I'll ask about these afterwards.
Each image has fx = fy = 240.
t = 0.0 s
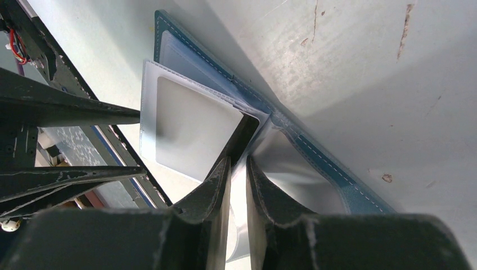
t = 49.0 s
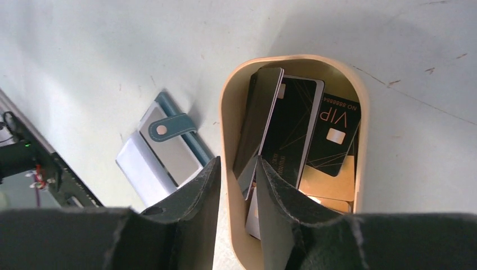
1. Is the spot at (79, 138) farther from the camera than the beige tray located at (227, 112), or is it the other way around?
The spot at (79, 138), I'd say.
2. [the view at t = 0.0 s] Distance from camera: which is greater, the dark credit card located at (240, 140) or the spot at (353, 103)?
It would be the dark credit card located at (240, 140).
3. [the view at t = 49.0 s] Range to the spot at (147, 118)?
The spot at (147, 118) sits about 29.0 cm away.
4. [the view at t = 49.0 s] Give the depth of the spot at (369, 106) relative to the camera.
Around 16.5 cm.
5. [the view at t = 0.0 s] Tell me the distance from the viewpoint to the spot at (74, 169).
Roughly 13.2 cm from the viewpoint.
